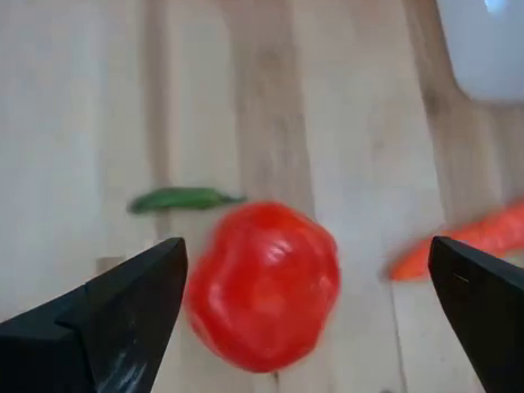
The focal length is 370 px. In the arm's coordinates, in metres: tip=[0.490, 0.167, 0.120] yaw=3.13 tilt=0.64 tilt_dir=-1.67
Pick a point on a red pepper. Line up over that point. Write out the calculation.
Red pepper: at (264, 283)
Where the gripper would land: (289, 270)
Offset right in the image: about -0.012 m
Offset up in the image: about -0.006 m
Image right, in the arm's axes = (cos(yaw), sin(yaw)) = (cos(3.13), sin(3.13)) = (-1.000, 0.012)
Image up, in the arm's axes = (-sin(yaw), cos(yaw)) = (-0.012, -1.000)
Move = offset right * image right + offset up * image up = -0.012 * (-1.000, 0.012) + (-0.006) * (-0.012, -1.000) = (0.012, 0.006) m
New position = tip + move = (0.490, 0.167) + (0.012, 0.006) = (0.502, 0.173) m
Length of the move = sqrt(0.012^2 + 0.006^2) = 0.013 m
Lined up before moving (within 0.02 m)? 0.013 < 0.02, so yes
